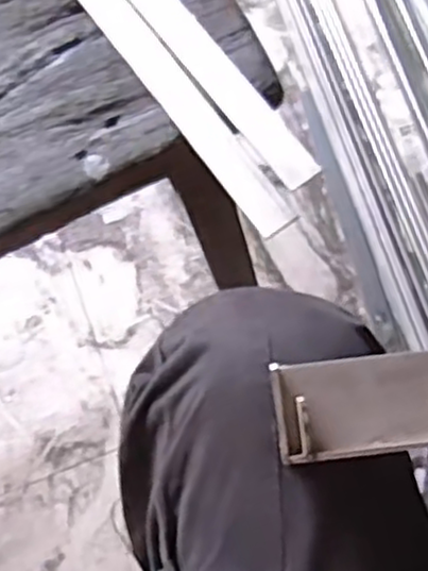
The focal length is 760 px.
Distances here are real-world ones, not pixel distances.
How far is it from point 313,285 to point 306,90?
0.245 m

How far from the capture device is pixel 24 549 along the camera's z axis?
81.7cm

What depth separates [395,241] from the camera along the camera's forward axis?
0.860 metres

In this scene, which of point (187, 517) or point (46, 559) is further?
point (46, 559)

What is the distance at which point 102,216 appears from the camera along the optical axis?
0.910 m

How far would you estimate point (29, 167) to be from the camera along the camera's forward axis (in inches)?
19.57

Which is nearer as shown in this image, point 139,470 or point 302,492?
point 302,492

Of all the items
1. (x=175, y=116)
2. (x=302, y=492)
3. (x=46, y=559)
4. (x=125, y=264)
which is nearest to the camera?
(x=302, y=492)

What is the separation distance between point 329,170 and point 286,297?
0.528 m

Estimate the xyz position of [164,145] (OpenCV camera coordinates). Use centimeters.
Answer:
(-3.2, -9.0, 49.3)

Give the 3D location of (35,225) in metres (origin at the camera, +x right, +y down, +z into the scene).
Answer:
(-0.113, -0.038, 0.497)

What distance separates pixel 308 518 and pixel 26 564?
0.554 m

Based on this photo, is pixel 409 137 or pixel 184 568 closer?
pixel 184 568

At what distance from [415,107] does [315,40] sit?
0.503 feet

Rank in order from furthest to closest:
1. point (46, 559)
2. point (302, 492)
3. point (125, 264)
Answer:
1. point (125, 264)
2. point (46, 559)
3. point (302, 492)

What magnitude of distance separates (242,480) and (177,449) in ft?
0.127

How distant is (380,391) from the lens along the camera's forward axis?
0.358 m

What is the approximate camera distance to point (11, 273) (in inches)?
35.68

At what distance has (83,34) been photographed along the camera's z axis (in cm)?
51.9

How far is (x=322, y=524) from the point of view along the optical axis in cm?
35.0

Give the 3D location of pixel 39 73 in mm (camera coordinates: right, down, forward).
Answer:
(-115, -140, 516)

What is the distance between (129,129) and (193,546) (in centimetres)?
26.4

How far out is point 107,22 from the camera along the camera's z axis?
51.8 cm
